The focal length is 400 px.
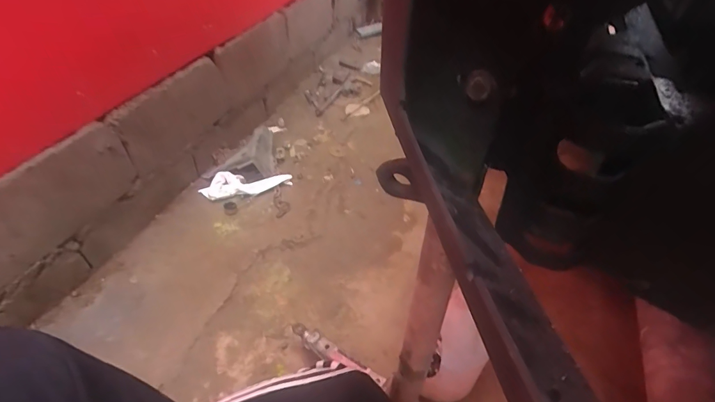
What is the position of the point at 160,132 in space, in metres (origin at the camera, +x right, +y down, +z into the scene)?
(-0.528, -0.185, 1.080)

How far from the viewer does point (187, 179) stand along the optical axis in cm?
123.4

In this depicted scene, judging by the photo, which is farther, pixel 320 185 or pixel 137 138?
pixel 320 185

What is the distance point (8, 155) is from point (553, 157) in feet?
2.846

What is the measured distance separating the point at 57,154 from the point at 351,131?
88.7cm

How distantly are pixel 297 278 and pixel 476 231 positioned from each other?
84.6 cm

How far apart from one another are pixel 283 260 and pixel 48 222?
1.712 feet

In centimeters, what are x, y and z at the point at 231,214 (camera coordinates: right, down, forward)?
(-37.2, 3.9, 119.0)

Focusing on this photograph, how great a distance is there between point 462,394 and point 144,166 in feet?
3.082

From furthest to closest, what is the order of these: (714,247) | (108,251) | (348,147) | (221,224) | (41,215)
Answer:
(348,147)
(221,224)
(108,251)
(41,215)
(714,247)

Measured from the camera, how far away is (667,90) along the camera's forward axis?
0.919 ft

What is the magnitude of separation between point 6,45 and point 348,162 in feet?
3.167

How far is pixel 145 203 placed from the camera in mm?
1073

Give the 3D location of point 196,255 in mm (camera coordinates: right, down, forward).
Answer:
(-431, 146, 1076)

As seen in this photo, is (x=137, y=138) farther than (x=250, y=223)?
No

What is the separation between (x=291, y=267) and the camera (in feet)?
3.467

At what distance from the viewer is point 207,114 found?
120.6 centimetres

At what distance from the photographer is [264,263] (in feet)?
3.517

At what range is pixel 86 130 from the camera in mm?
870

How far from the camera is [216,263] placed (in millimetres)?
1058

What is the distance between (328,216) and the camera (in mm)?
1178

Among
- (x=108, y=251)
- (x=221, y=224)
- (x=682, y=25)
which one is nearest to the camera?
(x=682, y=25)
